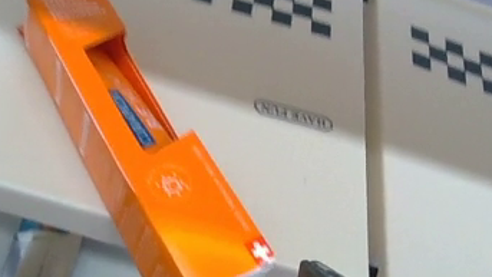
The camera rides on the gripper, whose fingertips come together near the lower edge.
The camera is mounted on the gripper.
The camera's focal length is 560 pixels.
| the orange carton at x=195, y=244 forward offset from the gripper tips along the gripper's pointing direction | 1.4 in |
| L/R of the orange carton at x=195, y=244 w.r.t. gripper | right |
